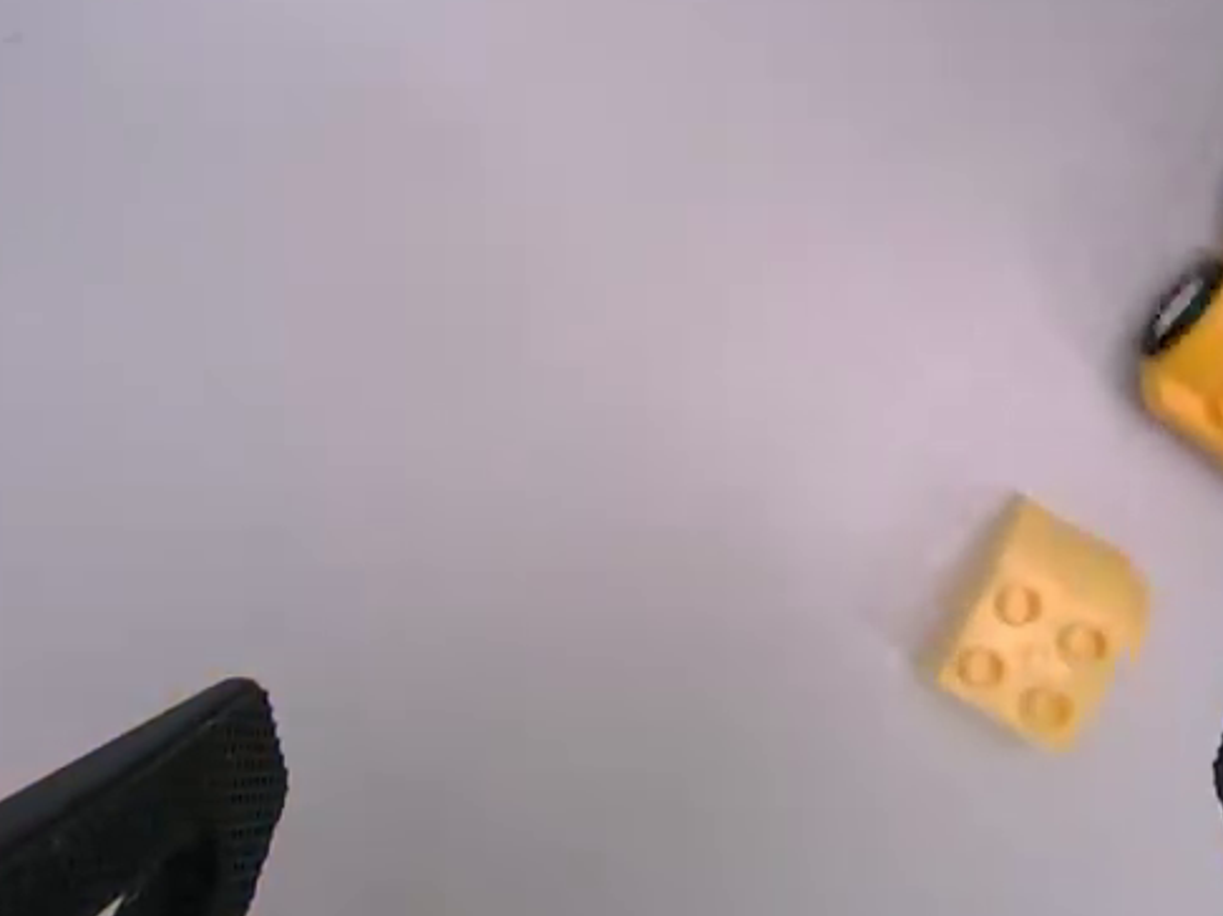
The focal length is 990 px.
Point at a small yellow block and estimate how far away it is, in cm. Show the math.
Location: (1055, 615)
Edge pixels: (996, 718), (1095, 540)
Apparent span = √((1095 − 996)² + (718 − 540)²) = 204 px
Real span ≈ 4.4 cm
Depth = focal length × real span ÷ apparent span = 990 × 4.4 ÷ 204 = 21.4 cm
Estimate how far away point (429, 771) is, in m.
0.223
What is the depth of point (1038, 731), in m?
0.204
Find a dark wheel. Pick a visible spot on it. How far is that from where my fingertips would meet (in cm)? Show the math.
Where the fingertips would meet: pixel (753, 731), depth ≈ 9.5 cm
Dark wheel: pixel (1189, 300), depth ≈ 21.5 cm
Forward = object depth − fingertip depth = 21.5 − 9.5 = 12.0 cm
Right of the fingertips ≈ 9.6 cm
Down from the fingertips ≈ -5.1 cm
Straight-line distance = √(forward² + right² + down²) = √(12.0² + 9.6² + (-5.1)²) = 16.2 cm
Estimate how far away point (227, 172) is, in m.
0.241
